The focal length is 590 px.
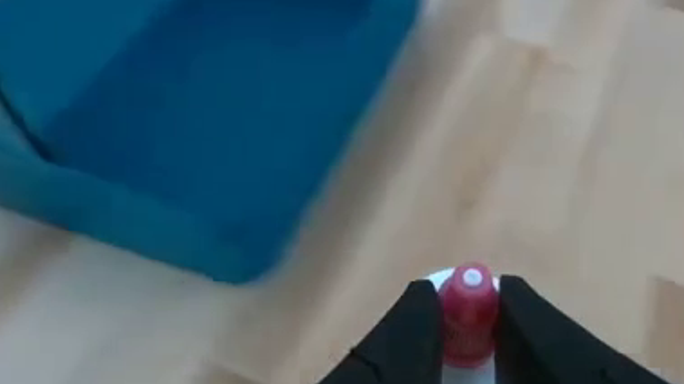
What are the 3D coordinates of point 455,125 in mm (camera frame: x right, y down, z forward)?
(65, -38, 329)

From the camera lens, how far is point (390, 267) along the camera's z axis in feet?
0.901

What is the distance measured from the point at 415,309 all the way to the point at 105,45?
0.347 m

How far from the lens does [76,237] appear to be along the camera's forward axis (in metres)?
0.302

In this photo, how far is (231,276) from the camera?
26.2cm

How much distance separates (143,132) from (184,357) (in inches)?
5.63

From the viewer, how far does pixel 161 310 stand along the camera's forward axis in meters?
0.272

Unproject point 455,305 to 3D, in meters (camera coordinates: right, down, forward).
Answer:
(0.020, 0.019, 0.098)

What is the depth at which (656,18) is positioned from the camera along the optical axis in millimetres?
378

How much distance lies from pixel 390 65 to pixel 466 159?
8.2 cm

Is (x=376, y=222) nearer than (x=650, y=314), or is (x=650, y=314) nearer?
(x=650, y=314)

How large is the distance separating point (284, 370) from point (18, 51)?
0.222 m

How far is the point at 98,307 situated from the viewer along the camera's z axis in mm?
276

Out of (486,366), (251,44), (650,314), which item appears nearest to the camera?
(486,366)

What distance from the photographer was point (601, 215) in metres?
0.281

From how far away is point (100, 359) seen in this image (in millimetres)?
259

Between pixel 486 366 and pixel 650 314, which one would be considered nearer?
pixel 486 366

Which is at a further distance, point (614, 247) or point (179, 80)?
point (179, 80)

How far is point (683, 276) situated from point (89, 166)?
30.8cm

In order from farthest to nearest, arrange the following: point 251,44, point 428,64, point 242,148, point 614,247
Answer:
point 251,44 → point 428,64 → point 242,148 → point 614,247

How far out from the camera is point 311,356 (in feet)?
0.821

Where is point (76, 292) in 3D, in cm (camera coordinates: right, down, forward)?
(-11.9, 4.6, 28.1)

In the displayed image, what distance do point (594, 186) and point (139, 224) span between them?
0.717 ft
